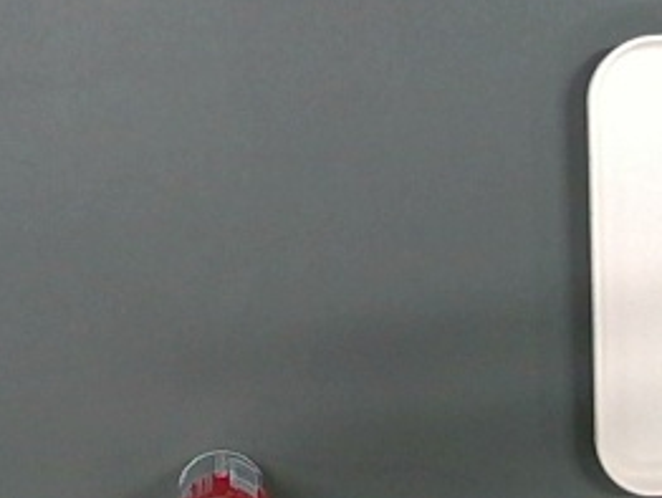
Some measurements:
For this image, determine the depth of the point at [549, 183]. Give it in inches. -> 22.8 inches.
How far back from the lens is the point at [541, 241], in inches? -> 23.0 inches.
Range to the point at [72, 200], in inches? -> 21.2 inches.
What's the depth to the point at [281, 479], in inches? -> 22.9 inches.
